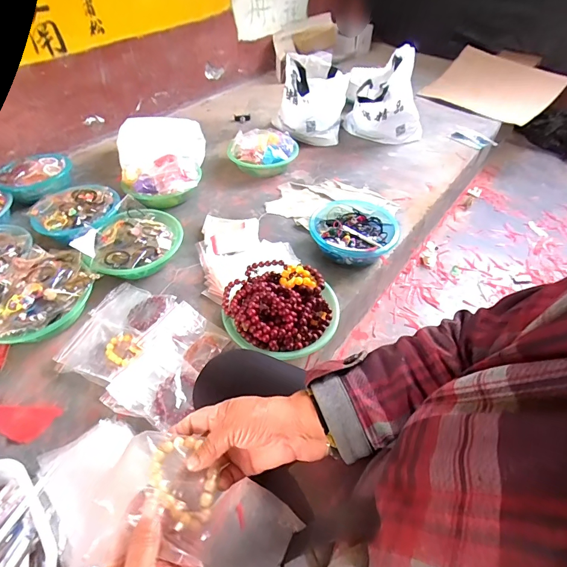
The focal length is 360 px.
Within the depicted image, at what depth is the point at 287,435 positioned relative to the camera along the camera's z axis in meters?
0.344

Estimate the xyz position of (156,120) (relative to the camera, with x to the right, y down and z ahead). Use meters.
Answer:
(-0.500, -0.644, 1.367)

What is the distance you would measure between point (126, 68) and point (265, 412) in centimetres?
155.7

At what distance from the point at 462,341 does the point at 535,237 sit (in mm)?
1218

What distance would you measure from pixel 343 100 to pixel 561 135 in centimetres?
105.2

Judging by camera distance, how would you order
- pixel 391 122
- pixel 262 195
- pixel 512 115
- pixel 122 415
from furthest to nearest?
1. pixel 512 115
2. pixel 391 122
3. pixel 262 195
4. pixel 122 415

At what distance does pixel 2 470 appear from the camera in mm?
532

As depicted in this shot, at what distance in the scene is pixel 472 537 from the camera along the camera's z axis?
180 millimetres

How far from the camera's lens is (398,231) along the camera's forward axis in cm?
101.2

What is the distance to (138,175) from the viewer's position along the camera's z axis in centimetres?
105.8

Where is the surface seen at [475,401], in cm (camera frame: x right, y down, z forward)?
(12.5, 7.7, 23.9)

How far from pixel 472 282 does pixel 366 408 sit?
3.233 feet

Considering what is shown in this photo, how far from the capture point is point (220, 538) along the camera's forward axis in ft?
2.235

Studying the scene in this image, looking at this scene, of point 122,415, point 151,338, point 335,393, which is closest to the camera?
point 335,393

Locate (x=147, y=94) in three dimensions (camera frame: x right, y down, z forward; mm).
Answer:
(-592, -824, 1506)

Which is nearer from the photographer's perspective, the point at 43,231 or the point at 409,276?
the point at 43,231

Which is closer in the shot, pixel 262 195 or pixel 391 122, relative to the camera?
pixel 262 195

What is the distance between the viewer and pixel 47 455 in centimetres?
58.3

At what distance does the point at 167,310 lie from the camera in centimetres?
75.8

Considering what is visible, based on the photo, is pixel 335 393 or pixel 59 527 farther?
pixel 59 527

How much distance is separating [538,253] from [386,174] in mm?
584

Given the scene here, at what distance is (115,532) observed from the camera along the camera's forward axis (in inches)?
12.25

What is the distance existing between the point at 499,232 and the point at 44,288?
143.8 cm
